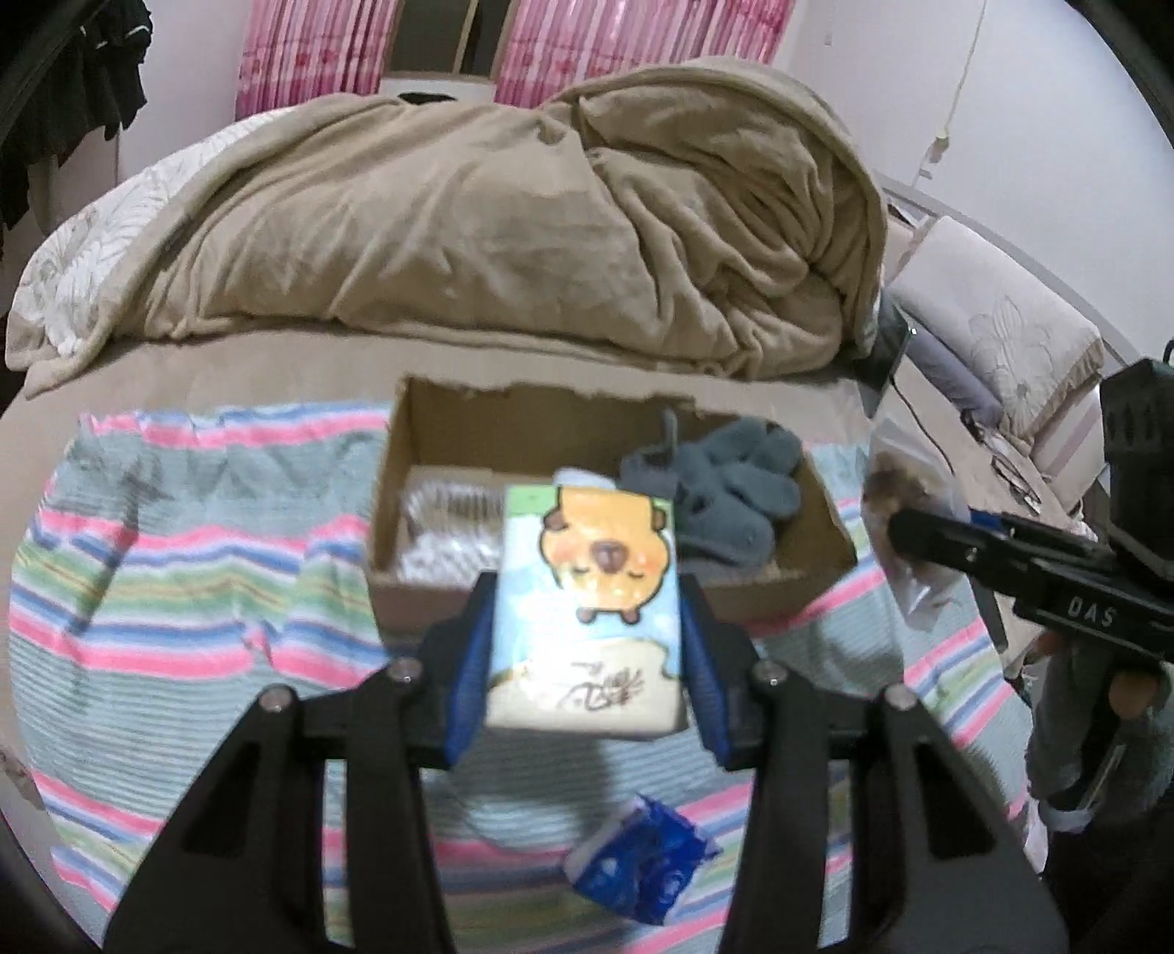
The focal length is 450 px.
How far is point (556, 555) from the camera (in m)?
0.105
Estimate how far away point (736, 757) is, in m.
0.063
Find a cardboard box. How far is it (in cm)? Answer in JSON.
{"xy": [519, 428], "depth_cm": 26.5}
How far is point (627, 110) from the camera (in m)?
0.406
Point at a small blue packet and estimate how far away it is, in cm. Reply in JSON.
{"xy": [670, 849], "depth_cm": 15.4}
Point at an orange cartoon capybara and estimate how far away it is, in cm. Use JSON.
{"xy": [601, 544], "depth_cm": 10.8}
